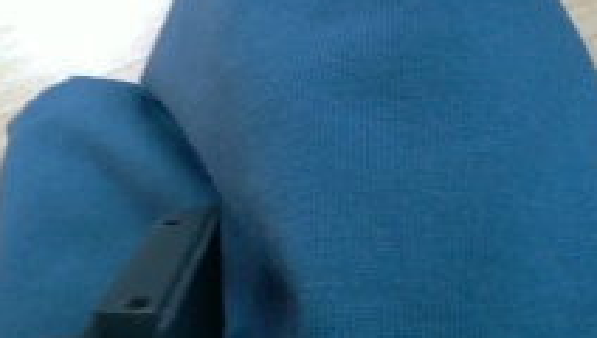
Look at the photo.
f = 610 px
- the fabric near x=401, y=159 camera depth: 0.069 m
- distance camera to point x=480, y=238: 0.065 m
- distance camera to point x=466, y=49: 0.072 m
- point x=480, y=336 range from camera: 0.062 m
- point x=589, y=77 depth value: 0.074 m
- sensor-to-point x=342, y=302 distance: 0.064 m
